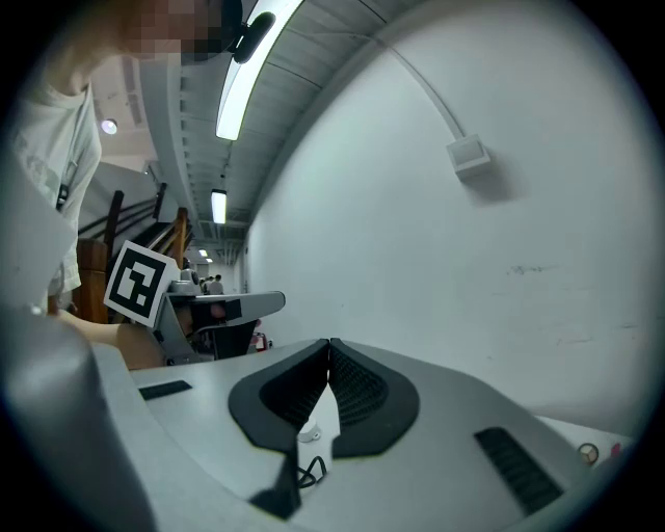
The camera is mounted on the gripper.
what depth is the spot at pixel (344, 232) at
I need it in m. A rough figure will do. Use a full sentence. From where the picture was taken, the spot at pixel (344, 232) is about 0.64 m away.
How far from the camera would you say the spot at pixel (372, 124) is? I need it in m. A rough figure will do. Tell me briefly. The depth of the spot at pixel (372, 124) is 0.50 m.
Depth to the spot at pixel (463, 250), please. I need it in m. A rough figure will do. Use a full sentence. Seen from the camera, the spot at pixel (463, 250) lies at a depth of 0.30 m.
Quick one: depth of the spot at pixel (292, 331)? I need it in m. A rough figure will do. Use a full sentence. From the look of it, the spot at pixel (292, 331) is 1.07 m from the camera.
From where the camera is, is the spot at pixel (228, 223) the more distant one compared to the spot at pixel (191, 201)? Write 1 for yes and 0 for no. 1
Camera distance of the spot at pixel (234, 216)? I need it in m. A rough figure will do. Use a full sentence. Looking through the camera, the spot at pixel (234, 216) is about 2.96 m away.
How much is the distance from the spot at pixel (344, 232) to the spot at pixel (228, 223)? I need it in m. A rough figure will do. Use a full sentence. Measured in 3D, the distance from the spot at pixel (344, 232) to the spot at pixel (228, 223) is 3.24 m.
